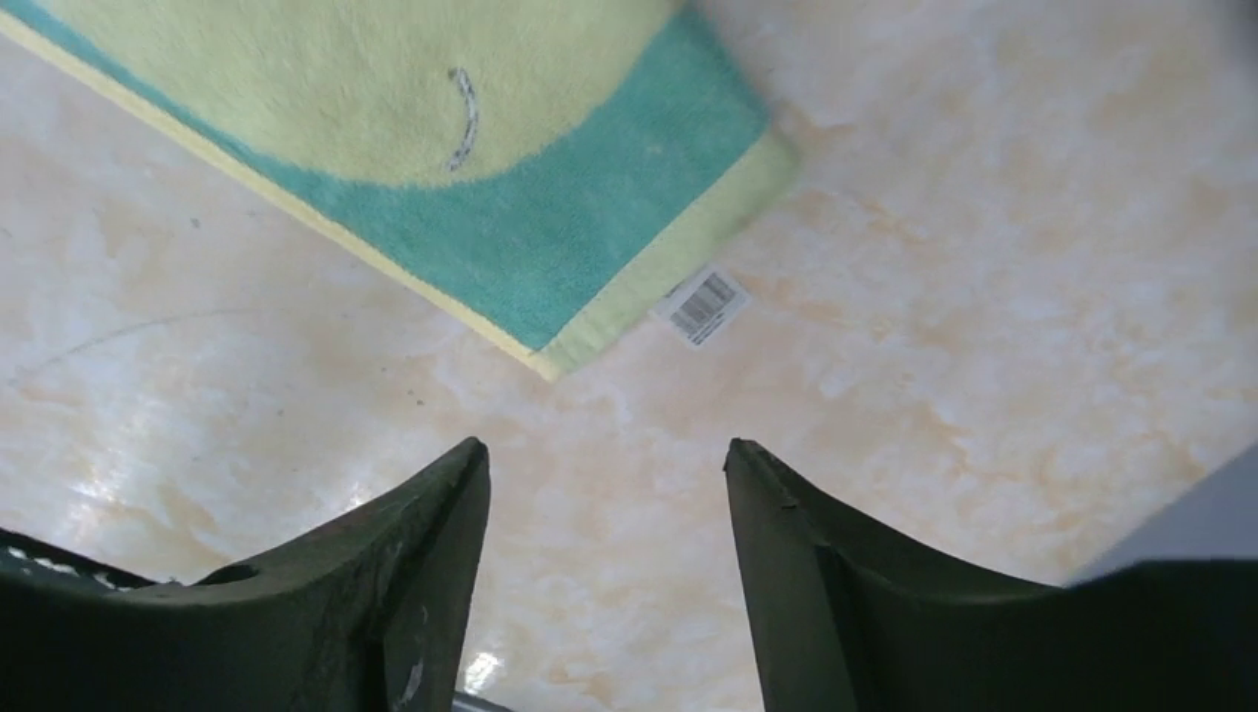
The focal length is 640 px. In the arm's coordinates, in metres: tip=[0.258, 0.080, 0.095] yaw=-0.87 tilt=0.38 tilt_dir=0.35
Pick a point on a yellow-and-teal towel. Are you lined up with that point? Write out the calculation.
Yellow-and-teal towel: at (525, 144)
Spot straight below the gripper: (581, 295)
Gap right in the image: about -0.016 m
Gap up in the image: about 0.052 m
Image right, in the arm's axes = (cos(yaw), sin(yaw)) = (cos(-0.87), sin(-0.87)) = (0.645, -0.764)
Image up, in the arm's axes = (-sin(yaw), cos(yaw)) = (0.764, 0.645)
Move = gap right * image right + gap up * image up = -0.016 * (0.645, -0.764) + 0.052 * (0.764, 0.645) = (0.029, 0.046) m
New position = tip + move = (0.258, 0.080) + (0.029, 0.046) = (0.287, 0.126) m
Distance to move = sqrt(0.029^2 + 0.046^2) = 0.054 m
Lined up (within 0.02 m)? 0.054 >= 0.02, so no
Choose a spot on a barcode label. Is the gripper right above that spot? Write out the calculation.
Barcode label: at (705, 300)
Spot straight below the gripper: (581, 295)
Gap right in the image: about 0.045 m
Gap up in the image: about -0.004 m
Image right, in the arm's axes = (cos(yaw), sin(yaw)) = (cos(-0.87), sin(-0.87)) = (0.645, -0.764)
Image up, in the arm's axes = (-sin(yaw), cos(yaw)) = (0.764, 0.645)
Move = gap right * image right + gap up * image up = 0.045 * (0.645, -0.764) + (-0.004) * (0.764, 0.645) = (0.026, -0.037) m
New position = tip + move = (0.258, 0.080) + (0.026, -0.037) = (0.284, 0.043) m
Distance to move = sqrt(0.026^2 + (-0.037)^2) = 0.045 m
Lined up (within 0.02 m)? 0.045 >= 0.02, so no
